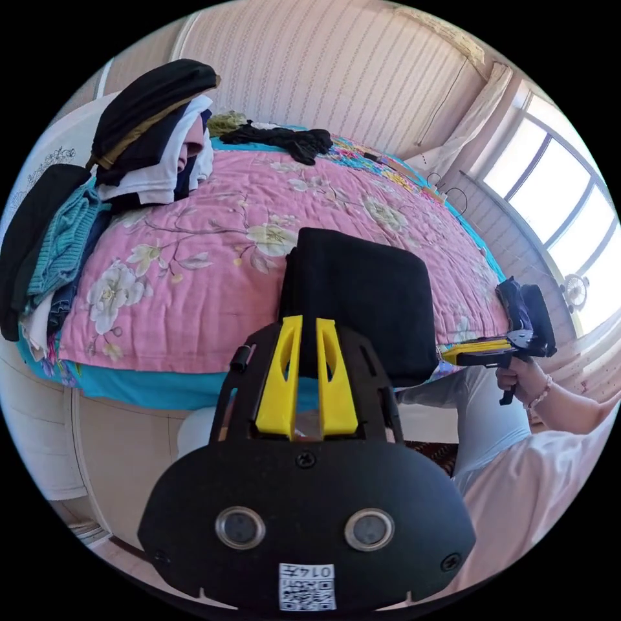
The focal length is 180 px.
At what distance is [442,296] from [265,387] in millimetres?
447

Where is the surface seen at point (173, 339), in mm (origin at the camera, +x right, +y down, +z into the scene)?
(-178, 29, 192)

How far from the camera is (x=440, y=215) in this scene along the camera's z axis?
0.711 metres

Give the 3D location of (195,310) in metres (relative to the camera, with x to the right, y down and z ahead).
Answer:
(-0.156, -0.008, 0.211)

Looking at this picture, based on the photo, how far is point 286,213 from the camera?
1.138 feet

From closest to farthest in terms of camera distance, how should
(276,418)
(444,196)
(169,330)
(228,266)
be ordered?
(276,418)
(169,330)
(228,266)
(444,196)

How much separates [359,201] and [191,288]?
52.9 centimetres

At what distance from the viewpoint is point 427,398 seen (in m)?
0.572

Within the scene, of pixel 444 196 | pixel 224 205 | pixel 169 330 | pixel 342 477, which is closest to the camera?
pixel 342 477

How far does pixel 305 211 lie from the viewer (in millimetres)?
373

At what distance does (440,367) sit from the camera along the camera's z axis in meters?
0.328

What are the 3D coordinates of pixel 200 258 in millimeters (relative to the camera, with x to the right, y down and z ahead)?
(-173, -90, 241)

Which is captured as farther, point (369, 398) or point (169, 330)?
point (169, 330)

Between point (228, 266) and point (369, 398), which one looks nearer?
point (369, 398)

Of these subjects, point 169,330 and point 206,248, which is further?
point 206,248

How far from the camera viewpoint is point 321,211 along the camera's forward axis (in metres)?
0.395

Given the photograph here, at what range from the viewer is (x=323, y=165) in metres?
0.559

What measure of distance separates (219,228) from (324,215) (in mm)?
239

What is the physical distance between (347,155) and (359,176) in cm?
38.2

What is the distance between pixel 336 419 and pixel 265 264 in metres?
0.251

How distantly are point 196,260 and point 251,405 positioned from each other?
26.1 centimetres

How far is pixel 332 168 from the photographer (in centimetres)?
56.8

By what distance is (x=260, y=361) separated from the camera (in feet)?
0.281
